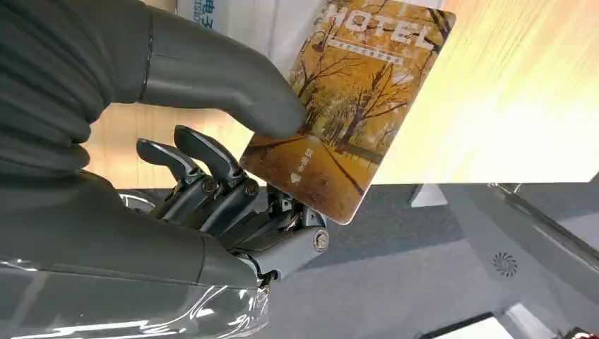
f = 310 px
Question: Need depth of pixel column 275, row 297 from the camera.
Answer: 1.609m

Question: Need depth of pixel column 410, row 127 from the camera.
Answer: 0.235m

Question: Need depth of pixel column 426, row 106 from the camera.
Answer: 0.230m

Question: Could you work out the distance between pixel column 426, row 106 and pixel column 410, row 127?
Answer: 0.020m

